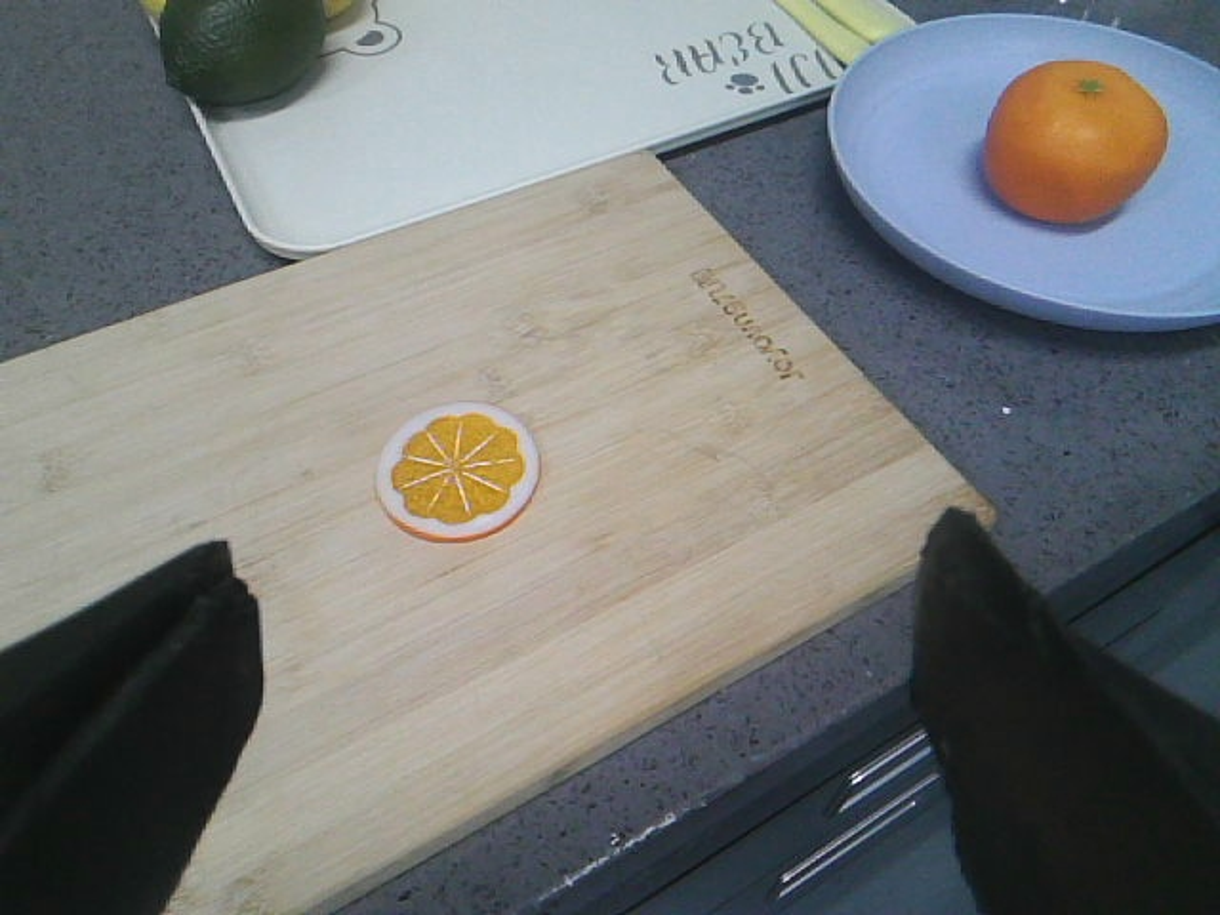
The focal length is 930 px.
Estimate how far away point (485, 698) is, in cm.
28.4
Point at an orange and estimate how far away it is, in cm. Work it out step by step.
Location: (1077, 134)
Edge pixels: (1076, 61), (1076, 222)
Size in pixels = 222 − 61 = 161 px
Physical size ≈ 6.9 cm
Distance from the camera = focal length × physical size / size in pixels = 930 × 6.9 / 161 = 39.9 cm
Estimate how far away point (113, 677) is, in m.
0.077
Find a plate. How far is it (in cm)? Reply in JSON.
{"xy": [912, 103], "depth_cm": 48.4}
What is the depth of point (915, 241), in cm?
39.2
